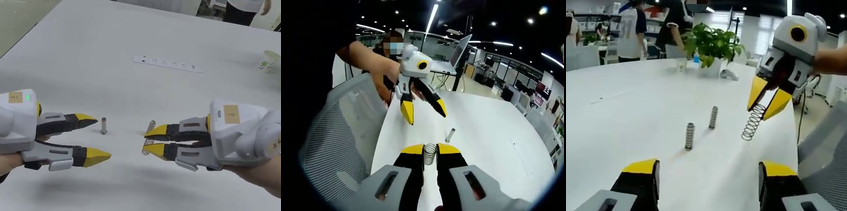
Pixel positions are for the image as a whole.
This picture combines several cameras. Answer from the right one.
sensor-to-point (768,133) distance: 14.8 inches
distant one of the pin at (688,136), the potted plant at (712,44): the potted plant
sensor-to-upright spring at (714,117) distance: 14.2 inches
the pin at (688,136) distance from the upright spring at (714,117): 4.1 inches
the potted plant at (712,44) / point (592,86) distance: 26.8 inches
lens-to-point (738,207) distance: 6.8 inches
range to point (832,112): 10.4 inches
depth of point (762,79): 7.3 inches
